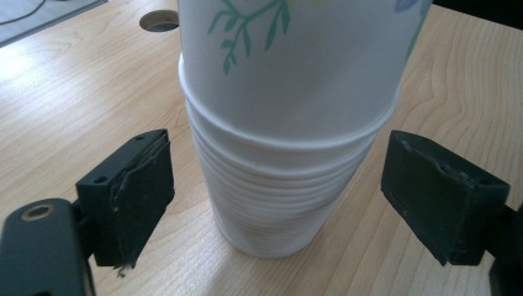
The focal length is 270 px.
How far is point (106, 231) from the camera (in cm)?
7.0
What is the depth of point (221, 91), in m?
0.069
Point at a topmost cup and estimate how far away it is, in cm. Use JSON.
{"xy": [295, 63], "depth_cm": 5.7}
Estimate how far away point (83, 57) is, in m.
0.260
